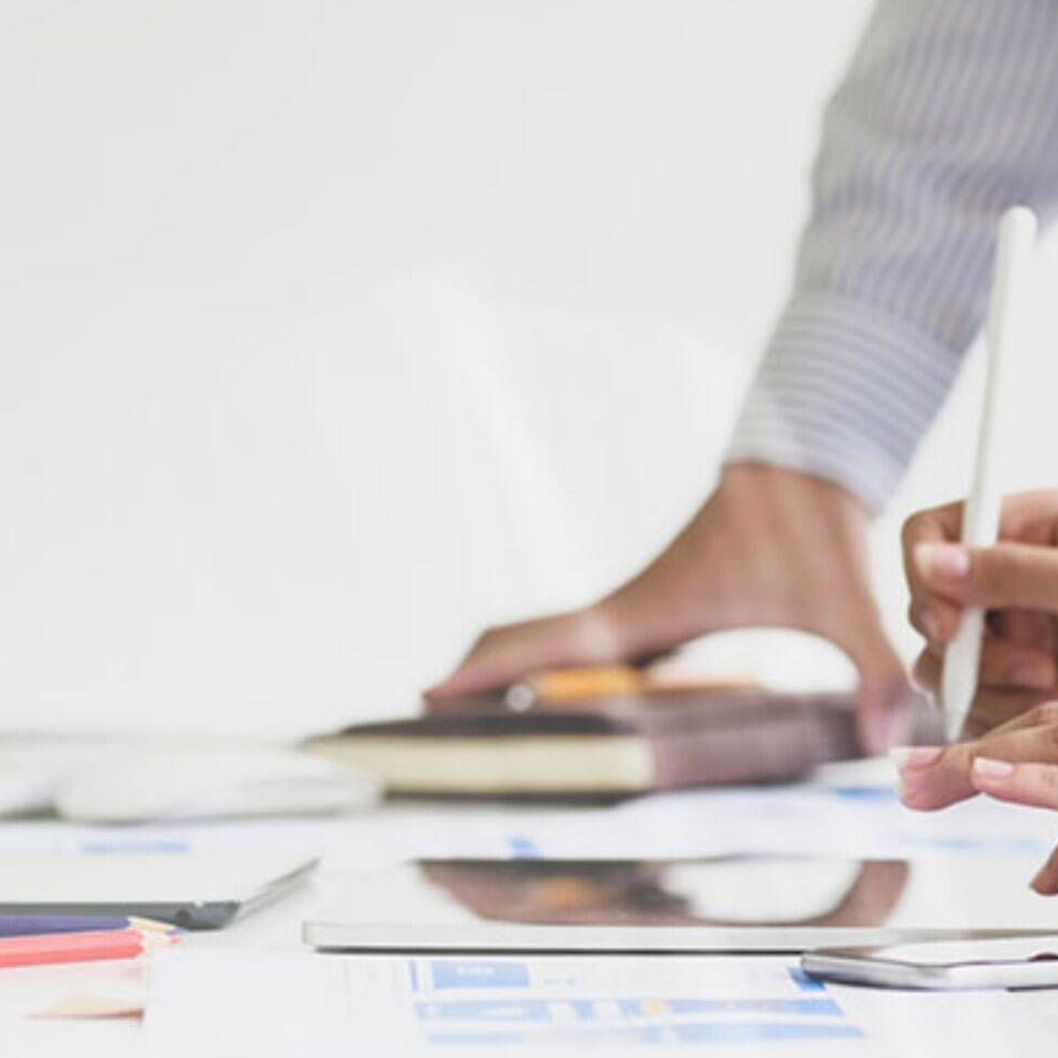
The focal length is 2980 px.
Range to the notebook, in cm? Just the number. 113.1
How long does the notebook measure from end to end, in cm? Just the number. 20.9
